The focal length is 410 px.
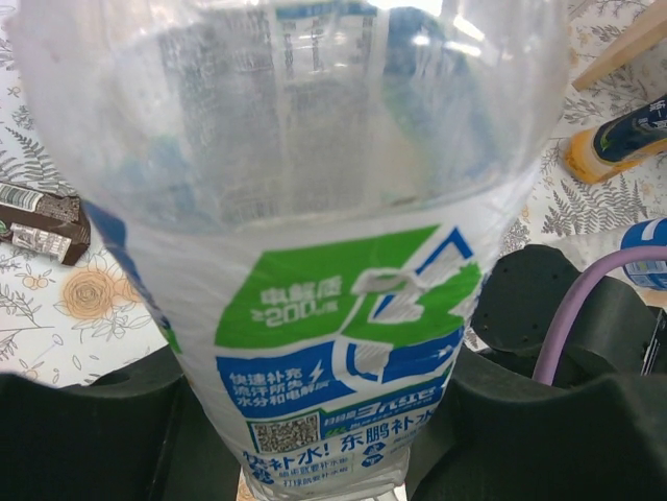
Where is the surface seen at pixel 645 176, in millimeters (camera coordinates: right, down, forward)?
(400, -96, 504)

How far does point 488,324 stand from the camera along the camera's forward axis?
0.666 feet

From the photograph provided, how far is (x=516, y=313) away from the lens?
7.65 inches

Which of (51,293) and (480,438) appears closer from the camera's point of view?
(480,438)

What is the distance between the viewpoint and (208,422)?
0.281 feet

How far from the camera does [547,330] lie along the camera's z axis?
0.180m

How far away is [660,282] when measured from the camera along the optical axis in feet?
1.095

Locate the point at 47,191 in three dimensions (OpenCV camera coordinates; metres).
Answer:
(-0.243, -0.055, 0.353)

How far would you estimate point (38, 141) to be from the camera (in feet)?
1.172

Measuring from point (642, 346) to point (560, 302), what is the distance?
0.047 metres

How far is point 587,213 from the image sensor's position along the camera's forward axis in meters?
0.476

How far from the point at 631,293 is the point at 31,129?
45.3cm

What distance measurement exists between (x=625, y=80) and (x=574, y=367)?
1.660 feet

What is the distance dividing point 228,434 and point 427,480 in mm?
43

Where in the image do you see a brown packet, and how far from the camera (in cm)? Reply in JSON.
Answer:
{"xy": [42, 224], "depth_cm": 32.8}

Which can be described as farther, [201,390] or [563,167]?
[563,167]

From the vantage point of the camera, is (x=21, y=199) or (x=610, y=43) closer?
(x=21, y=199)

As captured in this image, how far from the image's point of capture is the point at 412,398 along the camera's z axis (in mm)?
73
